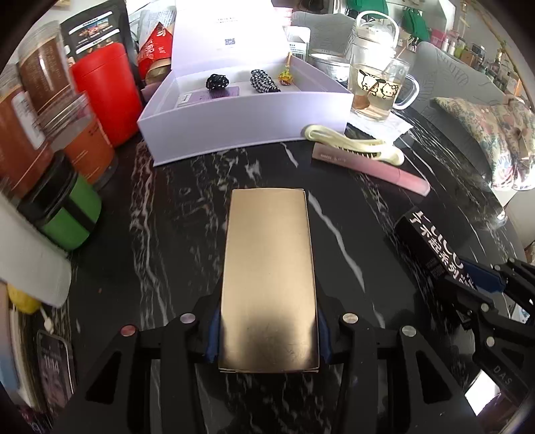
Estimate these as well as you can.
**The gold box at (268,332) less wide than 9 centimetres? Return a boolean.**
True

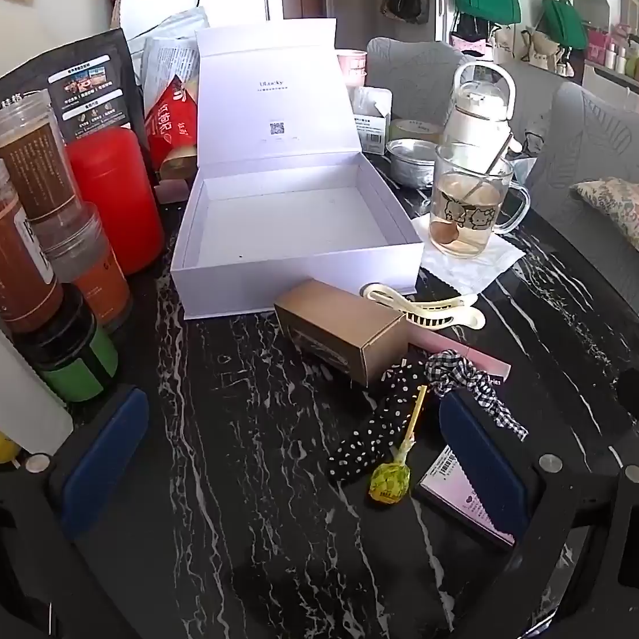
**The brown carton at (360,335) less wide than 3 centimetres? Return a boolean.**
False

